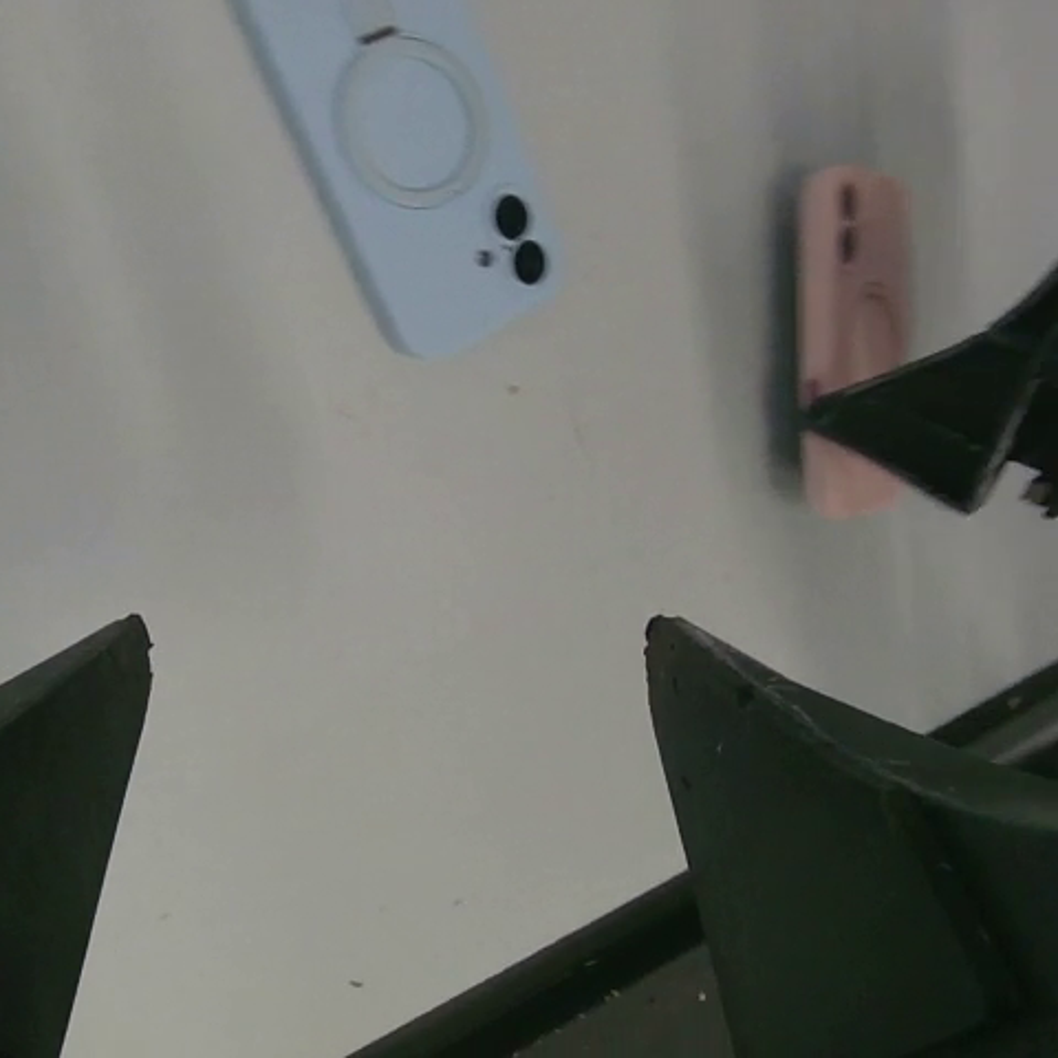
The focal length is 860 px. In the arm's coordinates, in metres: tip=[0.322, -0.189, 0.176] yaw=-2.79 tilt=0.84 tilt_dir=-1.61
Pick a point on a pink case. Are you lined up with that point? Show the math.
Pink case: pixel (854, 210)
Where the gripper would land if lowered vertically: (217, 536)
Gap right in the image ≈ 0.273 m
Gap up in the image ≈ 0.129 m
Image right, in the arm's axes = (cos(yaw), sin(yaw)) = (cos(-2.79), sin(-2.79)) = (-0.939, -0.344)
Image up, in the arm's axes = (-sin(yaw), cos(yaw)) = (0.344, -0.939)
Move = gap right × image right + gap up × image up = 0.273 × (-0.939, -0.344) + 0.129 × (0.344, -0.939) = (-0.212, -0.215) m
Goal = tip + move = (0.322, -0.189) + (-0.212, -0.215) = (0.110, -0.404) m
Length of the move = √((-0.212)² + (-0.215)²) = 0.302 m
Lined up (within 0.02 m)? 0.302 ≥ 0.02, so no
